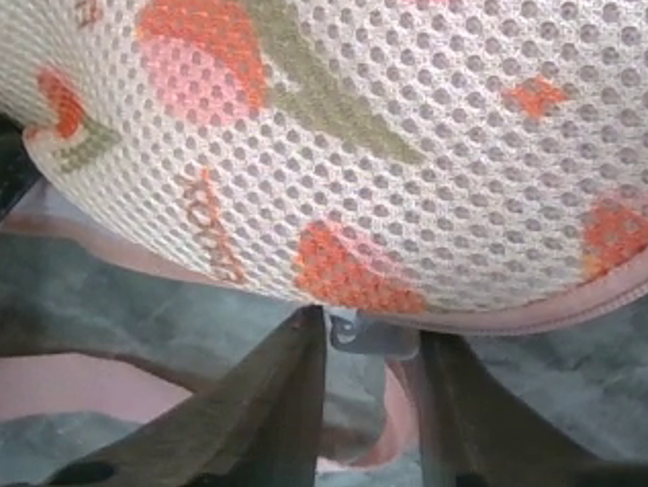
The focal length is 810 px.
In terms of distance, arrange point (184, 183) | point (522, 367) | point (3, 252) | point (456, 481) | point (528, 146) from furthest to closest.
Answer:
point (3, 252) → point (522, 367) → point (184, 183) → point (528, 146) → point (456, 481)

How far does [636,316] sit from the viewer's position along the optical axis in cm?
15.0

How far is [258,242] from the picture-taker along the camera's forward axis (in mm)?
134

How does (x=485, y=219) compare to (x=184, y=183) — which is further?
(x=184, y=183)

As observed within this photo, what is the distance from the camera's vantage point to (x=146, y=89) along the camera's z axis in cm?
13.9

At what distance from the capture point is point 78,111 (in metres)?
0.155

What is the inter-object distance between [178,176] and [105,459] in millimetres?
65

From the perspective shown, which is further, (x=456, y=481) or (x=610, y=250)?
(x=610, y=250)

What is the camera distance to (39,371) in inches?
8.47

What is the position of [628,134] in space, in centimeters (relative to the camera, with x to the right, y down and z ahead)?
(3.8, -1.3, 9.6)

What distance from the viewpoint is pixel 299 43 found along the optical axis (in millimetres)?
117

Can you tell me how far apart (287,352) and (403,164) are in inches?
1.28

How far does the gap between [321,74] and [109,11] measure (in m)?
0.047

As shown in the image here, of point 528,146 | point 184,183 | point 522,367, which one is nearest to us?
point 528,146

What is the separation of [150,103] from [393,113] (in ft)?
0.157

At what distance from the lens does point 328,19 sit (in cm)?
11.2

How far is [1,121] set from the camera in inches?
7.07

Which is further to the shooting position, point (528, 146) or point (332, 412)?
point (332, 412)

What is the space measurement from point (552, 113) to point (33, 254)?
146 mm

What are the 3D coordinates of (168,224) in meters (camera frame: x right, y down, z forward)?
(-0.027, -0.004, 0.146)

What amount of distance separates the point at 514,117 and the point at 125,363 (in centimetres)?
13.2

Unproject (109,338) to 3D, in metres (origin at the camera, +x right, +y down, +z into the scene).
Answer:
(-0.052, 0.023, 0.203)

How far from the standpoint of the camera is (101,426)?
0.214 meters
